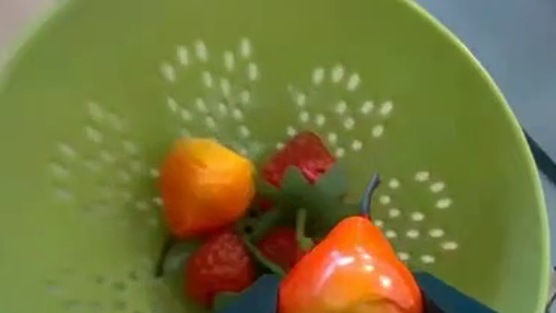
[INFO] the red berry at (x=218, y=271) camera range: 6.1 inches
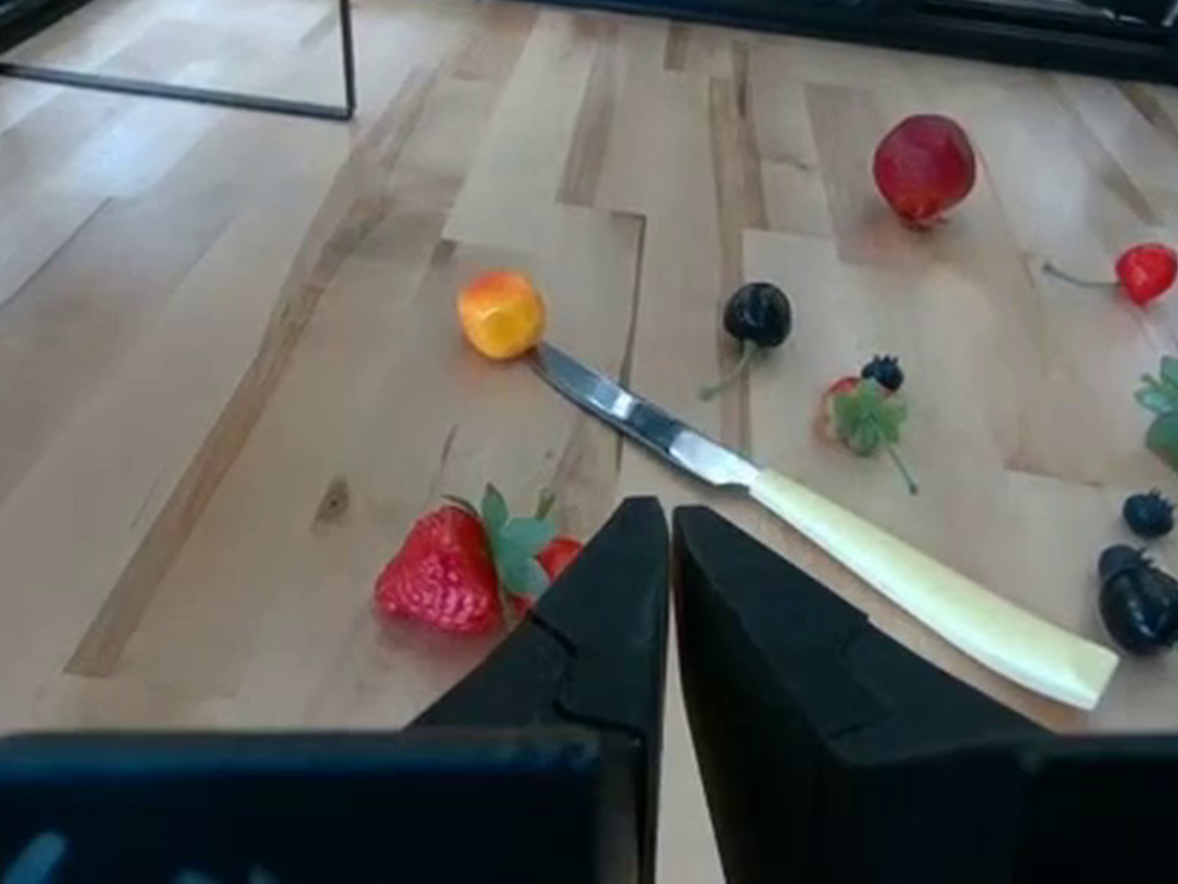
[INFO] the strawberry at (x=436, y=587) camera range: 9.2 inches
